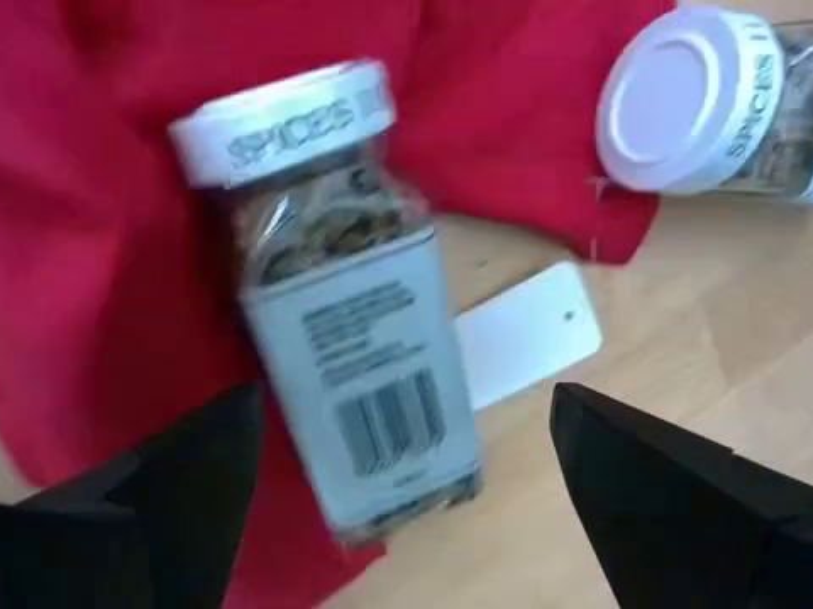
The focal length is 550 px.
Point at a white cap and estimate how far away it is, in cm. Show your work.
Pixel: (695, 87)
Opposite edges: (605, 84), (772, 118)
Size in pixels = sqrt((772 - 605)^2 + (118 - 84)^2) = 170 px
Physical size ≈ 4.1 cm
Distance from the camera = focal length * physical size / size in pixels = 550 * 4.1 / 170 = 13.3 cm
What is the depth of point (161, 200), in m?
0.107
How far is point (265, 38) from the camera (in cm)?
11.2
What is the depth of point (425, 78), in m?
0.140
